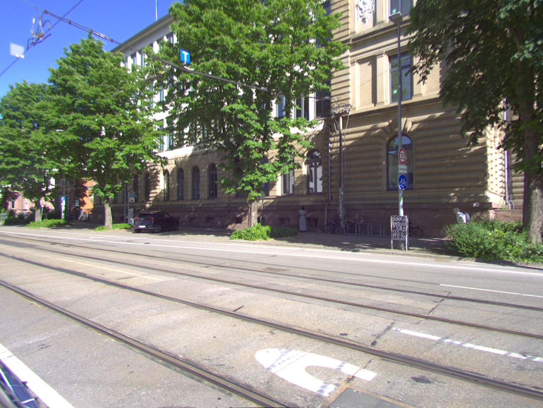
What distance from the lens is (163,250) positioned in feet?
45.6

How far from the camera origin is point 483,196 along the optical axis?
15954mm

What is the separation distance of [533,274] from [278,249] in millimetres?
8628

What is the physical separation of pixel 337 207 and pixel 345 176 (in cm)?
187

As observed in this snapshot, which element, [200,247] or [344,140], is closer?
[200,247]

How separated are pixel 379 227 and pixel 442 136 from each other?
5533 mm

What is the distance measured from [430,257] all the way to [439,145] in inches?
315

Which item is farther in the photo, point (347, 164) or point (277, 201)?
point (277, 201)

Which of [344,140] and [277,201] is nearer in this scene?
[344,140]

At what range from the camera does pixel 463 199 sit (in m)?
16.4

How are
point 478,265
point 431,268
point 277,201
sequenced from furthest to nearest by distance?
point 277,201 > point 478,265 > point 431,268

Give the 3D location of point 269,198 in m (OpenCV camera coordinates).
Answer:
(-0.15, -0.40, 24.39)

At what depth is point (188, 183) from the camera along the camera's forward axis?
30.4m

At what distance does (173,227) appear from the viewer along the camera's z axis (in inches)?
1055

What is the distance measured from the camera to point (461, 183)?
54.2 ft

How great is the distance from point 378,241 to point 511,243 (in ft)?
21.1

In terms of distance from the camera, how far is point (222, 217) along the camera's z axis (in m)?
27.0

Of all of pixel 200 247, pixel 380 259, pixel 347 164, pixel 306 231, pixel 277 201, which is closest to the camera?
pixel 380 259

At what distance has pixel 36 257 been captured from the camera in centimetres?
1171

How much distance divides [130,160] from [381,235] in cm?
2302

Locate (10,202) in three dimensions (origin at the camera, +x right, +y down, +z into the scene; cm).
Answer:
(-4510, -19, 5820)

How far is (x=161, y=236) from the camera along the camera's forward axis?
22469mm

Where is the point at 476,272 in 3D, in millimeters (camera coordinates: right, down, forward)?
(5030, 1635, 8360)
